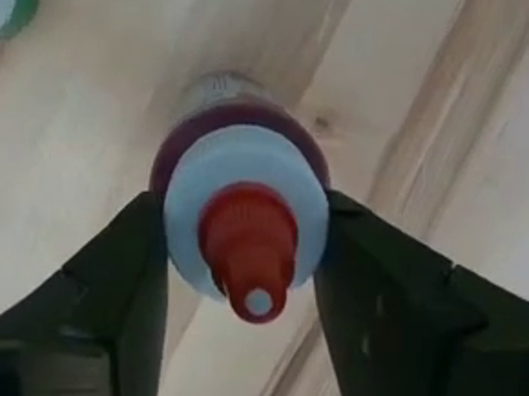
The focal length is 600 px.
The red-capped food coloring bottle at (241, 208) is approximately 3.5 centimetres in width.
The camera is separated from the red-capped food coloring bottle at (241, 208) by 8.9 centimetres.
